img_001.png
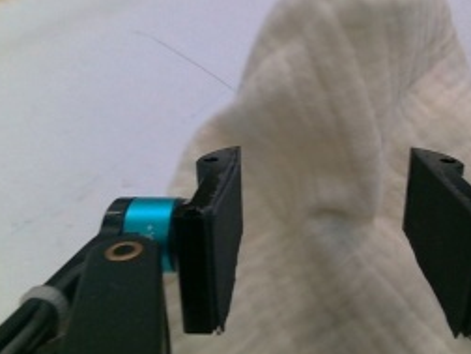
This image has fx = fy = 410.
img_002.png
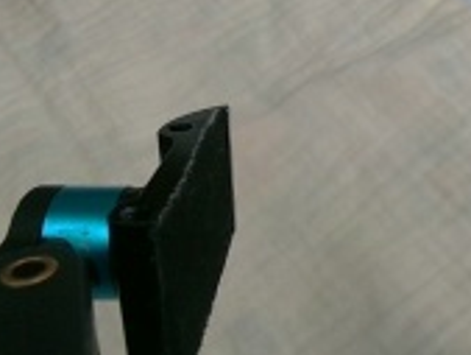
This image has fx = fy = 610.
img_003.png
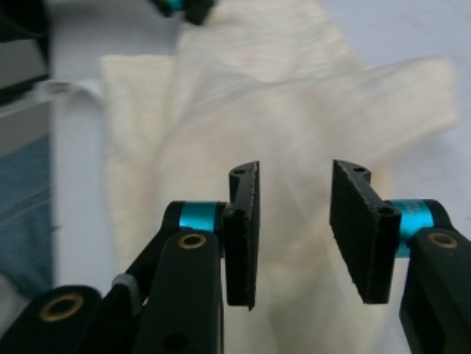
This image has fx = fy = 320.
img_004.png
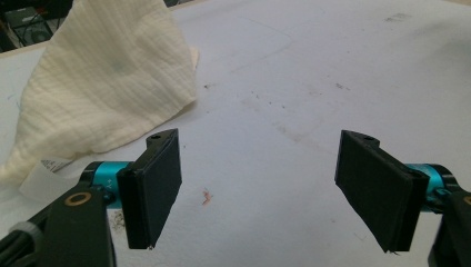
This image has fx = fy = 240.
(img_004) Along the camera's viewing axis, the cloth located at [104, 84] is 222 mm out.
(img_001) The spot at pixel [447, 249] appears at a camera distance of 76 mm.
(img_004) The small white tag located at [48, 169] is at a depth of 185 mm.
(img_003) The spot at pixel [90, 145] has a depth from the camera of 219 mm.
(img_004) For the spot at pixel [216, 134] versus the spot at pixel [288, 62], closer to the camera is the spot at pixel [216, 134].
